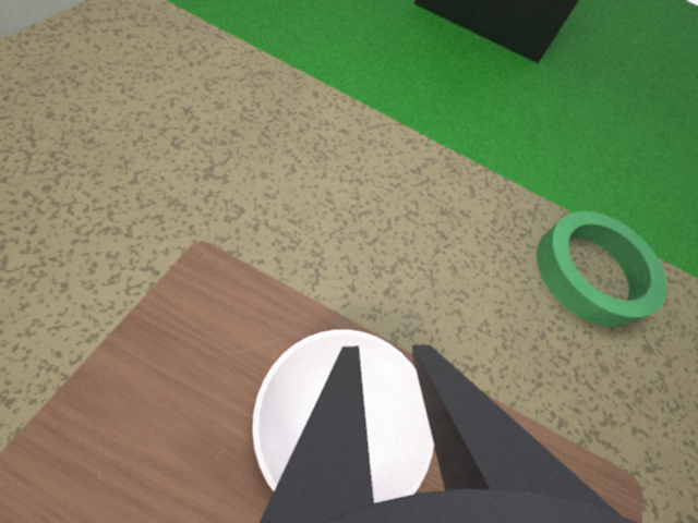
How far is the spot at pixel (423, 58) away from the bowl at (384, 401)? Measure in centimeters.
around 221 cm
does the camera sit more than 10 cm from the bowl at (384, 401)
yes
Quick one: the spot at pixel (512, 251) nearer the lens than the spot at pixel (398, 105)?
yes
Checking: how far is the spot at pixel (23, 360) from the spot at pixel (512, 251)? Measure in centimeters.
around 37 cm
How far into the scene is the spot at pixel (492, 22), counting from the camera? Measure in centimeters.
around 221 cm
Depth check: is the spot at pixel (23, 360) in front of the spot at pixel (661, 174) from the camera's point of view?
yes
